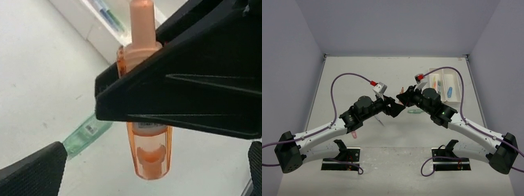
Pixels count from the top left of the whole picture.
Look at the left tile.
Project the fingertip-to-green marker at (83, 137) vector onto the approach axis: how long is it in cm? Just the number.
15.4

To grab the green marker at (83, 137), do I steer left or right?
left

